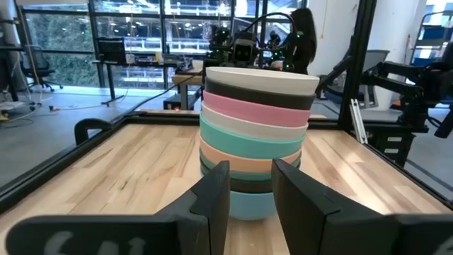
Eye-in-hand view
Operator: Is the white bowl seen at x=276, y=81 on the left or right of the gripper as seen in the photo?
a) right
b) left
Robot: a) right
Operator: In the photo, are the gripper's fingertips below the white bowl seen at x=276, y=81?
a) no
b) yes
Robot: b) yes
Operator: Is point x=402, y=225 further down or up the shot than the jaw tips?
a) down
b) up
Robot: a) down
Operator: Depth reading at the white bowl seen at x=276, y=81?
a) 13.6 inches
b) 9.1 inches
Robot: b) 9.1 inches
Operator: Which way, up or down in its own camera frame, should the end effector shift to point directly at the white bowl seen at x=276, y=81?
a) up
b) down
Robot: a) up
